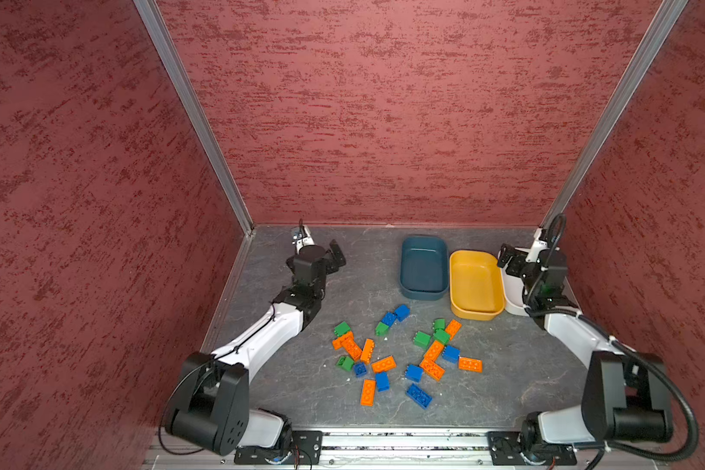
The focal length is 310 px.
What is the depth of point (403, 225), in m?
1.27
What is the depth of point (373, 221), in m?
1.26
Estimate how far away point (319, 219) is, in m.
1.26
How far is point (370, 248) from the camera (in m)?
1.18
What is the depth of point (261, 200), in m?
1.18
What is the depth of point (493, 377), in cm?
87.4
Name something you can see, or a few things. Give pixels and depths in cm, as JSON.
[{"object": "large blue lego", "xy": [414, 391], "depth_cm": 84.6}, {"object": "green lego", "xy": [346, 361], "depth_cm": 87.0}, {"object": "orange lego", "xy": [379, 367], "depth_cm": 88.3}, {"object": "orange lego", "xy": [368, 389], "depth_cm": 84.3}]
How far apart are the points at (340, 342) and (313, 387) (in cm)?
14.0
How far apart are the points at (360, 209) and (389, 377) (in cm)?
62.6
